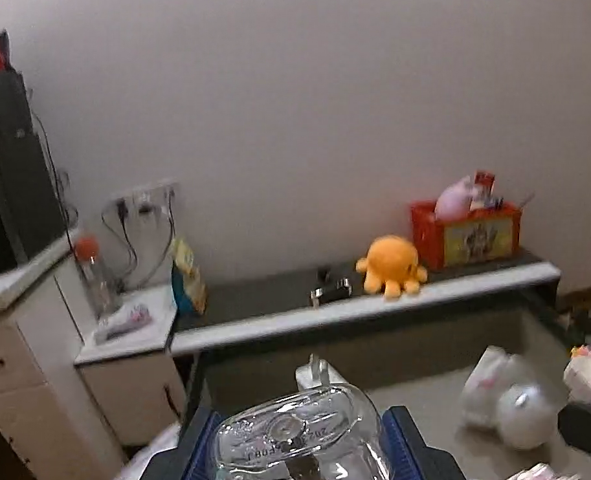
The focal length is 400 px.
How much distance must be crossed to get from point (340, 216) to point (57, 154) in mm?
960

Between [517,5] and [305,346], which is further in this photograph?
[517,5]

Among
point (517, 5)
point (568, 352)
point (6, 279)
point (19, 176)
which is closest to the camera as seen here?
point (568, 352)

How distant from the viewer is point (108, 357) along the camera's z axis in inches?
37.11

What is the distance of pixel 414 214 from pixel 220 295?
67.3 centimetres

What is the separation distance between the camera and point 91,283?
1.133m

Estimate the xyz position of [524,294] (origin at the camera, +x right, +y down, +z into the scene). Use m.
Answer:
(0.189, 0.038, 0.289)

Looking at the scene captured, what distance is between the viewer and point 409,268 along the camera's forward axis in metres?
1.045

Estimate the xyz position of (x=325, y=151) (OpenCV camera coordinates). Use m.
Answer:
(0.093, -0.277, 1.221)

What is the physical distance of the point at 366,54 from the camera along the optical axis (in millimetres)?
1137

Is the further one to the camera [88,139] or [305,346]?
[88,139]

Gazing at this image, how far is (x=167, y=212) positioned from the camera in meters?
1.216

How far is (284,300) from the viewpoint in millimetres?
1118

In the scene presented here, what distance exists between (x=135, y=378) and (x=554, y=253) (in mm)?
1600

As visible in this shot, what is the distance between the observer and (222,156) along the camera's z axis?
1198 mm

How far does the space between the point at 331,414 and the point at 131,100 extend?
1.232 m

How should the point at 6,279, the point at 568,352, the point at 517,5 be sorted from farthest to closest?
the point at 517,5 → the point at 6,279 → the point at 568,352

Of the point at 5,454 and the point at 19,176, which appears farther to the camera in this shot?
the point at 5,454

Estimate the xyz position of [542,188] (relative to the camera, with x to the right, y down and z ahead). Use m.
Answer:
(0.933, -0.237, 1.313)

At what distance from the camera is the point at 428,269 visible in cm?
114.1

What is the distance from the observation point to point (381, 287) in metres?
1.063

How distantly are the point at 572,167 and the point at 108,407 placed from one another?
1.853 meters

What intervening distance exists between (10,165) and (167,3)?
65.6 centimetres
